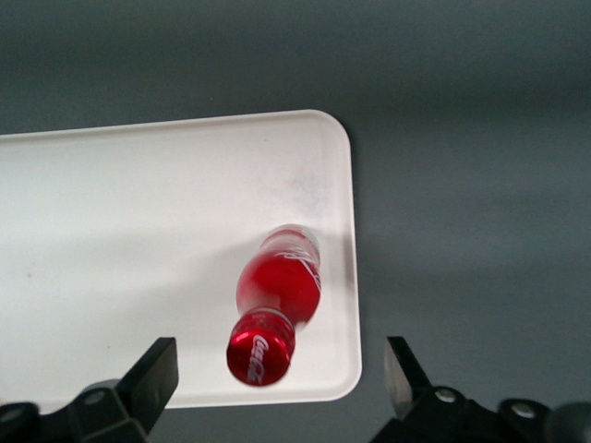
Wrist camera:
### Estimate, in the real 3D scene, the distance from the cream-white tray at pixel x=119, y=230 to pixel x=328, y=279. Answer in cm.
Roughly 19.5 centimeters.

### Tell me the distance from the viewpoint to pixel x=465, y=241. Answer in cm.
Roughly 32.0 centimeters.

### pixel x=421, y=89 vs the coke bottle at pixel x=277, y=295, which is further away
Pixel x=421, y=89.

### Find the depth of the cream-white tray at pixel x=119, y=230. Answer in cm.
Roughly 32.2 centimeters.

